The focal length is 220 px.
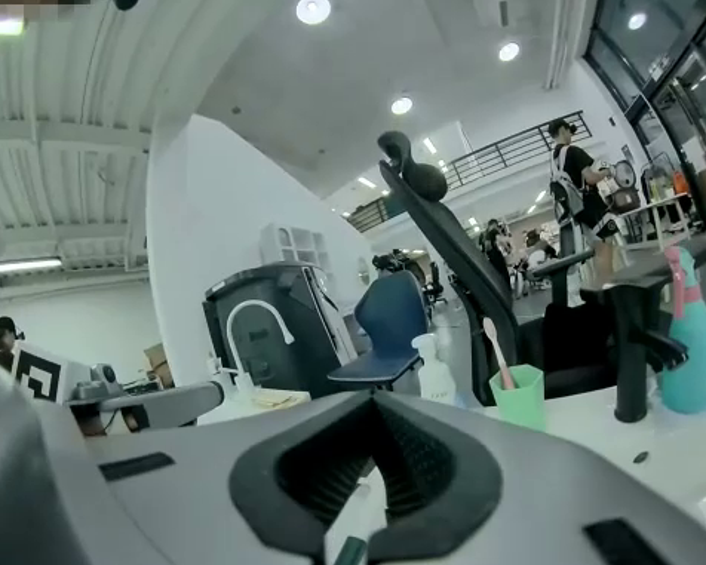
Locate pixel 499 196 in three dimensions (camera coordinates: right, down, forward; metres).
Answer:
(3.510, -2.128, 4.580)

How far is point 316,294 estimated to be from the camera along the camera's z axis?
1330mm

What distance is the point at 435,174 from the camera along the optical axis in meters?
0.69

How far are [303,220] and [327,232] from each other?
1.694 ft

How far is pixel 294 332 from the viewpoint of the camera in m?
1.10

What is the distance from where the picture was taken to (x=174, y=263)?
1110 millimetres

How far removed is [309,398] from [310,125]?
5.43 meters

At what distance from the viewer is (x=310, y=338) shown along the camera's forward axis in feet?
3.82

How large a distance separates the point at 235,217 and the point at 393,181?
2489mm

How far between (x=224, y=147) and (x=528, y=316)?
423.8 centimetres

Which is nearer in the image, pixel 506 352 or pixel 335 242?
pixel 506 352

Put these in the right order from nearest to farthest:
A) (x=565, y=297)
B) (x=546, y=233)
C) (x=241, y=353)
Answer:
(x=565, y=297), (x=241, y=353), (x=546, y=233)

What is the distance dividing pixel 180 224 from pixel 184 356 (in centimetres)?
76.8

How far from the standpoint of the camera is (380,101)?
4.13 meters

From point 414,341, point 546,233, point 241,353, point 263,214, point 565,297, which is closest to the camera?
point 414,341

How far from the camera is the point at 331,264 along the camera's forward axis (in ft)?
11.48

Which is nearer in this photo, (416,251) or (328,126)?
(328,126)

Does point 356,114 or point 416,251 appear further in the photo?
point 416,251

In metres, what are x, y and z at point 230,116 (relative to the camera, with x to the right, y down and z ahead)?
(-2.537, -3.329, 3.684)

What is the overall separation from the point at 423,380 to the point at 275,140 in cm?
571.1

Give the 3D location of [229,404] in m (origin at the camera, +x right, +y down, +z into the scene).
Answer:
(-0.466, 0.444, 0.724)

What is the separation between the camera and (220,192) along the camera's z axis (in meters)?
2.29

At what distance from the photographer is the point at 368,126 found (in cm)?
475.3
